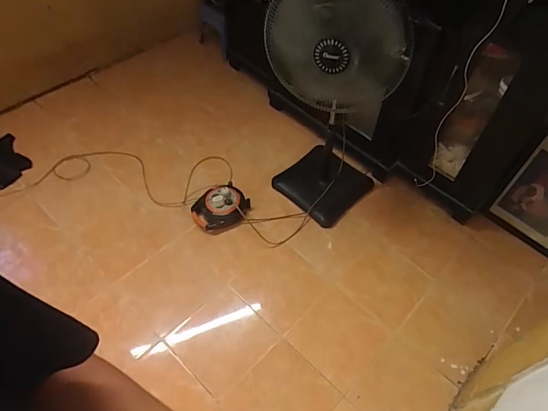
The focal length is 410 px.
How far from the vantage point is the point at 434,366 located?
137.1 cm

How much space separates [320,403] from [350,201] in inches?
32.67

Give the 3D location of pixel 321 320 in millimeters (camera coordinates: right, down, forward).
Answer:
(176, 427, 1480)

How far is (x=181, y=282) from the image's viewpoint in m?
1.589

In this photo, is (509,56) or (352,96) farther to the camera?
(352,96)

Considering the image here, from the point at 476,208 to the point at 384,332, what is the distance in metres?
0.699

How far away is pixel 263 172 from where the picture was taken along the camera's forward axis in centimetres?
191.7

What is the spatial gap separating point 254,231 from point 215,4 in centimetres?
127.2

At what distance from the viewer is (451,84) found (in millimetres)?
1413

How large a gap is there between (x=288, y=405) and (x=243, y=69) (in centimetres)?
171.2

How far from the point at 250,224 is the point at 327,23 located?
0.844 m

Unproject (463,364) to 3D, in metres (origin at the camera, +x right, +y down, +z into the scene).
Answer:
(0.675, 0.568, 1.376)

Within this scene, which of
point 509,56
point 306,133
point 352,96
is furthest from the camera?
point 306,133

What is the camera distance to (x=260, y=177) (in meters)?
1.903

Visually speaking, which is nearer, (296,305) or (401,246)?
(296,305)

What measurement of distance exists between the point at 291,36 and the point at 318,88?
0.875 feet

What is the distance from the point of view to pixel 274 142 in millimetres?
1981

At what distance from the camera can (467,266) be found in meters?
1.595

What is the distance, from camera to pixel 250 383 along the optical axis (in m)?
1.373

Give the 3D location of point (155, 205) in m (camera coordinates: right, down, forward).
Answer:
(-0.504, 0.003, 1.806)

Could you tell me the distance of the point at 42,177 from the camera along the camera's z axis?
187.5cm

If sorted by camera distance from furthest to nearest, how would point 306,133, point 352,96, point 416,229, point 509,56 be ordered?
point 306,133
point 416,229
point 352,96
point 509,56

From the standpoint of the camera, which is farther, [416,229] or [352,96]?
[416,229]
